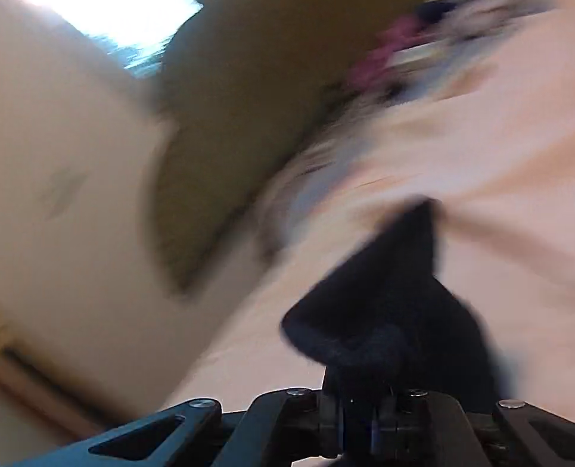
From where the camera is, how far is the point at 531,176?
0.28 metres

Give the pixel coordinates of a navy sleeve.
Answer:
[392, 311]

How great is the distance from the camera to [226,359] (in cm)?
57.3

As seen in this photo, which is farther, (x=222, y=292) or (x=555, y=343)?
(x=222, y=292)

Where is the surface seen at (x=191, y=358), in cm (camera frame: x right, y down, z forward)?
(-35.7, 44.4, 153.9)

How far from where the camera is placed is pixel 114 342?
1.48m

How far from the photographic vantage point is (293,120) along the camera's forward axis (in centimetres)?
141.4

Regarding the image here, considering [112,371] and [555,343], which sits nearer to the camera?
[555,343]

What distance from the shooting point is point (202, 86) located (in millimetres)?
1345

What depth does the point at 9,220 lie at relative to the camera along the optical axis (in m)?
1.36

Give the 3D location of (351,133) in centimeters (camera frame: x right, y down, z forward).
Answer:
(14.6, -23.8, 102.7)

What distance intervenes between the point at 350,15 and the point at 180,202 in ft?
2.74

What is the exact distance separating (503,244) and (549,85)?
167 mm

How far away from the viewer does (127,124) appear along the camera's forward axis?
1378mm

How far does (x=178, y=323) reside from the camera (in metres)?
1.51

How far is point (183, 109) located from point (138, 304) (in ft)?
2.19

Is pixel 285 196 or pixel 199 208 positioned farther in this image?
pixel 199 208

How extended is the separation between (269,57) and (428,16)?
51.6 centimetres
